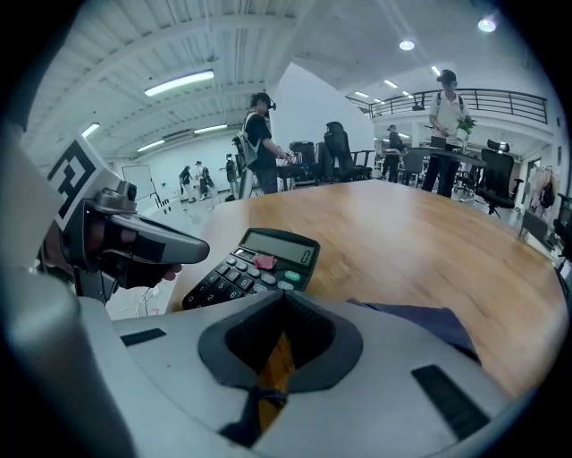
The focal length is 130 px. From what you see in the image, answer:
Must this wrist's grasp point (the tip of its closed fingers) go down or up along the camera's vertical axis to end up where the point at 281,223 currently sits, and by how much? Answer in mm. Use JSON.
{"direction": "up", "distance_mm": 60}

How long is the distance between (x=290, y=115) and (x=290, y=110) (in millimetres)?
127

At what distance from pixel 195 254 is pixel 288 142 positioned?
126.94 inches

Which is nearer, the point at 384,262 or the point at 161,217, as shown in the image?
the point at 384,262

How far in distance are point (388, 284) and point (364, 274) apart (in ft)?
0.108

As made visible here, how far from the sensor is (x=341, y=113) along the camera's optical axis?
9.962 ft

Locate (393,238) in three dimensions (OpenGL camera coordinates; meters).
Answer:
(0.202, -0.023, -0.212)

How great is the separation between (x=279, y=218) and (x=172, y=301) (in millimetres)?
276

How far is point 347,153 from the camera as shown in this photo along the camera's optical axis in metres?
1.628

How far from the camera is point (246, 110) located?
339.3cm

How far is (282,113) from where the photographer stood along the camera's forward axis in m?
2.409

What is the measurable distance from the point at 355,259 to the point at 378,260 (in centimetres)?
3.5

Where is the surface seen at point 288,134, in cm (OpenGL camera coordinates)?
(5.9, 202.2, -265.3)

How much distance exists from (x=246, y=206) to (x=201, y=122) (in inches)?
202.14

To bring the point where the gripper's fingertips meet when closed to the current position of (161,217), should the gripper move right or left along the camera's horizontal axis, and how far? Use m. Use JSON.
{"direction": "left", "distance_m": 2.216}

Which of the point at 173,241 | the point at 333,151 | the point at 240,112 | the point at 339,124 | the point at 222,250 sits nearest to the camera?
the point at 173,241

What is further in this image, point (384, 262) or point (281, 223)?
point (281, 223)

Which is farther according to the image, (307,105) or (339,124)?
(307,105)

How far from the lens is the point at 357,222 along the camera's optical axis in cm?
28.3

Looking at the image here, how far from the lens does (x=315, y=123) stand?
2823 millimetres

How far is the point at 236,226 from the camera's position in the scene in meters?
0.327

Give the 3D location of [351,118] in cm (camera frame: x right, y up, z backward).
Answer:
(202.2, 328.9, -323.5)

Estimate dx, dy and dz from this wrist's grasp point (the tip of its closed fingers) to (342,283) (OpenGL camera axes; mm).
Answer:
(76, -16, -42)

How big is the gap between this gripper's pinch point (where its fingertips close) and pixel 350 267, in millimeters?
114

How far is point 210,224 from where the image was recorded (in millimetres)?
366

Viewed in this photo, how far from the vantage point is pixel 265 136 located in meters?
1.268

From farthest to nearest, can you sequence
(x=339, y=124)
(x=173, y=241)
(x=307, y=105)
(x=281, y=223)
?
(x=307, y=105) > (x=339, y=124) > (x=281, y=223) > (x=173, y=241)
